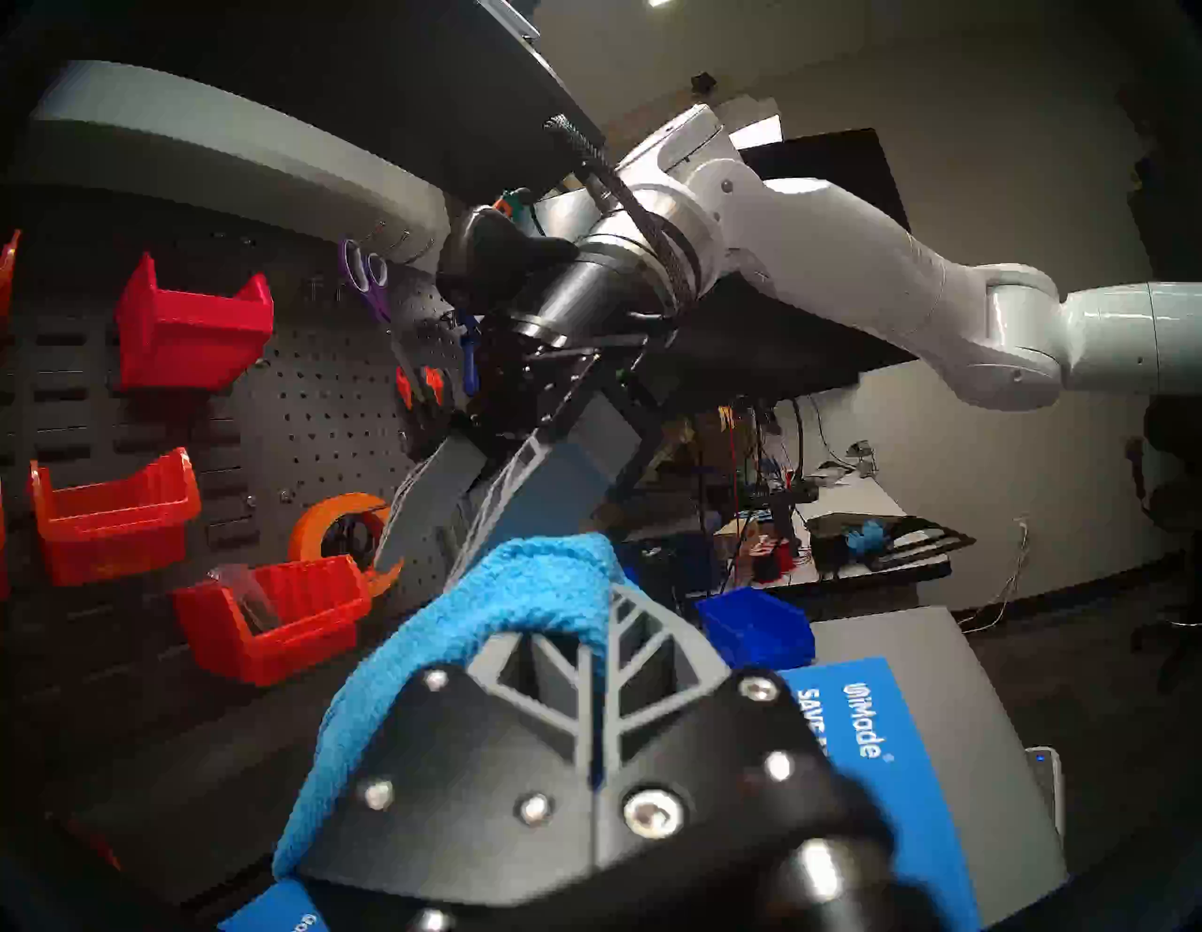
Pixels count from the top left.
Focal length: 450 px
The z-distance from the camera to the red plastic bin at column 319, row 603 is 358 mm.
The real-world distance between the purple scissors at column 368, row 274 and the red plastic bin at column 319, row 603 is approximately 374 mm.
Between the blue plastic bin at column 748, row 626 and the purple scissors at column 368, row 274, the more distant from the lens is the blue plastic bin.
